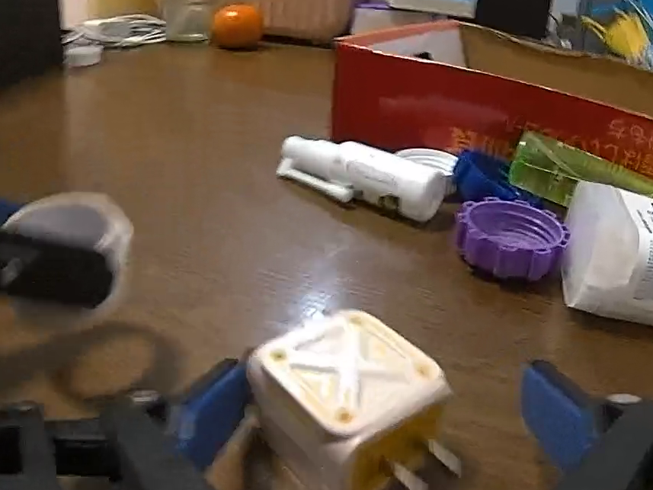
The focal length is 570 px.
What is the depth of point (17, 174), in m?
0.30
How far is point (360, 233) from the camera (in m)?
0.28
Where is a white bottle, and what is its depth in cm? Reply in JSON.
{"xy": [345, 171], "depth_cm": 30.1}
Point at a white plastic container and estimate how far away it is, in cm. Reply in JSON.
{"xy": [645, 261], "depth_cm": 21.0}
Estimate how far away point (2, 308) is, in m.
0.19
